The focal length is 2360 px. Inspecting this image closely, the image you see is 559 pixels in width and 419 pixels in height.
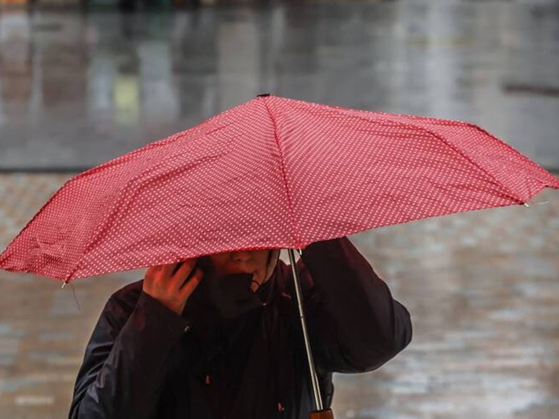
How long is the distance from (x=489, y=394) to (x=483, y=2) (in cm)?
4266

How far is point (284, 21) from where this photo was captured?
45656mm

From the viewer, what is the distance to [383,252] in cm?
1639

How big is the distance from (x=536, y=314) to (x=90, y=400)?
9.09m

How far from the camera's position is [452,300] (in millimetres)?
14470

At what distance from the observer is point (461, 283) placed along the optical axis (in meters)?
15.0

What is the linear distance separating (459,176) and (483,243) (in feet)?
38.2

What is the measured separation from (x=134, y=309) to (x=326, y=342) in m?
0.55

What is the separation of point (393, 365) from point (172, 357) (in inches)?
293

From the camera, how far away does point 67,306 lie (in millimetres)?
14421

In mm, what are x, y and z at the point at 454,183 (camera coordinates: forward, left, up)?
(5090, -378, 55)

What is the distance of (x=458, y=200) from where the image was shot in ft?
16.3

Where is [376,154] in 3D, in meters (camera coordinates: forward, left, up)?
(5.23, -0.22, 0.12)

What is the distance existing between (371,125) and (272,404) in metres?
0.70

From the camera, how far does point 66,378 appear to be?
40.4 ft

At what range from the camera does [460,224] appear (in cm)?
1775

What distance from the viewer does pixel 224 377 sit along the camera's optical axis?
5394 millimetres

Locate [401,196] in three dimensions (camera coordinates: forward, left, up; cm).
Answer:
(493, -25, 3)

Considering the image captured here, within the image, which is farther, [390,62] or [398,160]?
[390,62]

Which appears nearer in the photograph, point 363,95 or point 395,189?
point 395,189

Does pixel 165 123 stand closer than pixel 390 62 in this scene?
Yes

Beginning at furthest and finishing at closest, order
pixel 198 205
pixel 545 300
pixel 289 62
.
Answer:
pixel 289 62, pixel 545 300, pixel 198 205

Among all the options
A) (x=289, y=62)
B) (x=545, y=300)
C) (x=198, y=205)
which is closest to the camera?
(x=198, y=205)
